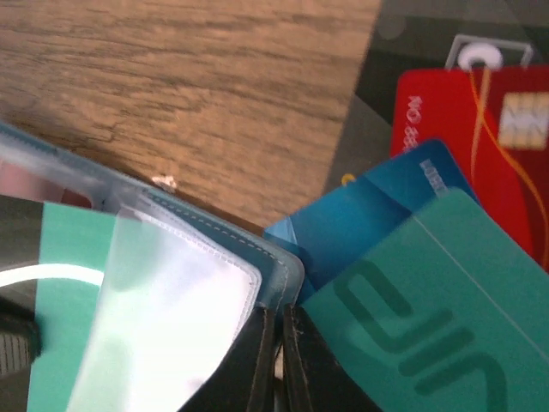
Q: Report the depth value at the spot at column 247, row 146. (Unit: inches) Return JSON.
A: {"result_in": 3.9}
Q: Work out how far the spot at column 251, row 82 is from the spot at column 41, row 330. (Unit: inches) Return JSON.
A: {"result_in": 4.3}
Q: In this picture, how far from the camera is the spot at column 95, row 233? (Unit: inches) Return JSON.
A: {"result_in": 4.3}
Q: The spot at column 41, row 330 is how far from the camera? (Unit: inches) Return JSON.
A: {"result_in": 4.5}
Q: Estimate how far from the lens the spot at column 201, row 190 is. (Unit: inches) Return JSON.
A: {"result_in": 4.2}
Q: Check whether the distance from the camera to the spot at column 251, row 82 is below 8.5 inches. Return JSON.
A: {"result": true}
